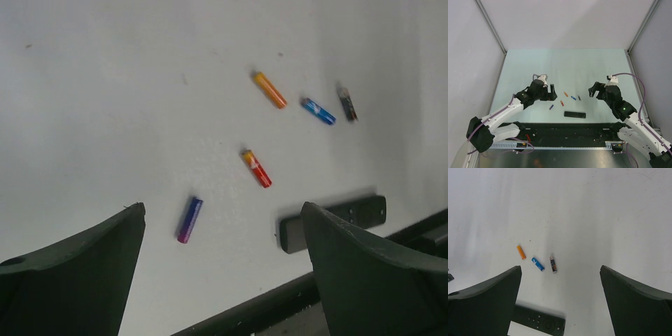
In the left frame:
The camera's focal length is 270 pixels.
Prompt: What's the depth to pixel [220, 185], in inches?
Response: 10.5

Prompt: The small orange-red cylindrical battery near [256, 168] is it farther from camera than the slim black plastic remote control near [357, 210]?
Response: No

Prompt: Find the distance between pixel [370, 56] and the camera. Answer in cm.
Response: 32.1

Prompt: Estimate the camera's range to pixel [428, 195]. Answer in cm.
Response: 39.2

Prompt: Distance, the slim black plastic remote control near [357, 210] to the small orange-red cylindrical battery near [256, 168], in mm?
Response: 146

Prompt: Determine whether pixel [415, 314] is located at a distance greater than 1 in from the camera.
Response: Yes

